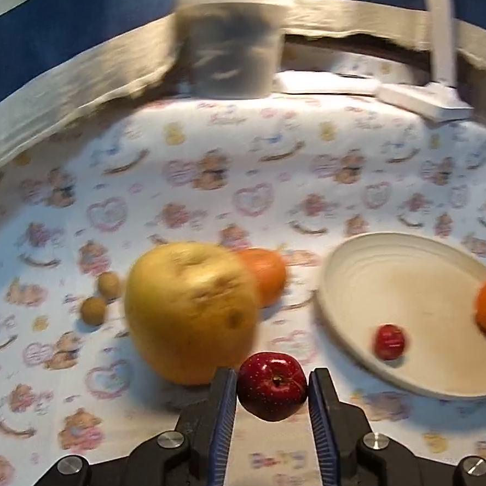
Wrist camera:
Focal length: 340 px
Operator: Measured horizontally, which side edge of the photo is a longer distance from the small red fruit at pixel x=389, y=342: right or left? Answer in JSON.
Robot: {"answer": "left"}
Operator: Laying a cloth over one half of the frame, right or left, which half leaves the small red fruit at pixel x=389, y=342 uncovered? Answer in JSON.
Robot: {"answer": "left"}
